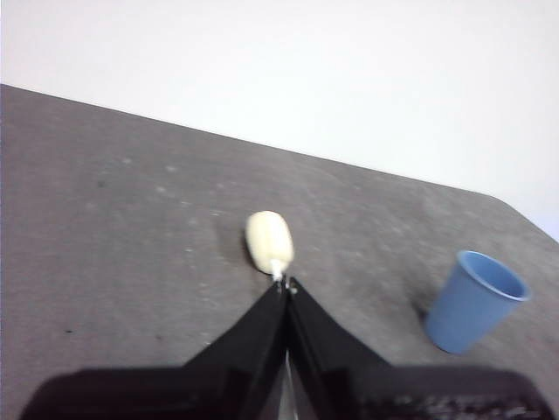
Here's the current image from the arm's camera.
sensor-to-pixel (521,155) distance (inches) = 42.4
the cup at (476,300) depth from viewpoint (inches) = 17.5
pixel (469,177) camera distance (inches) = 42.1
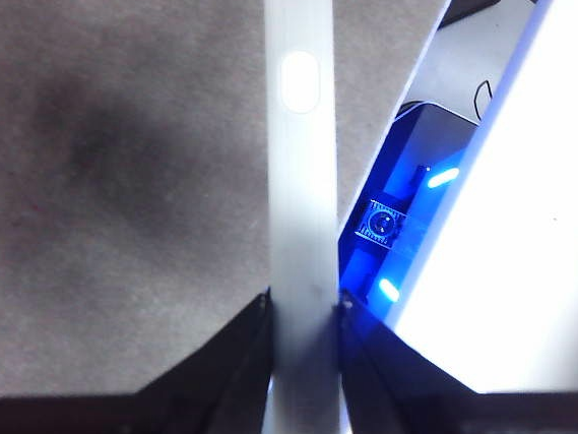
sensor-to-pixel (287,180) distance (inches) = 4.6
pixel (390,68) depth from viewpoint (inches) = 9.7
pixel (81,74) camera distance (inches) = 9.5
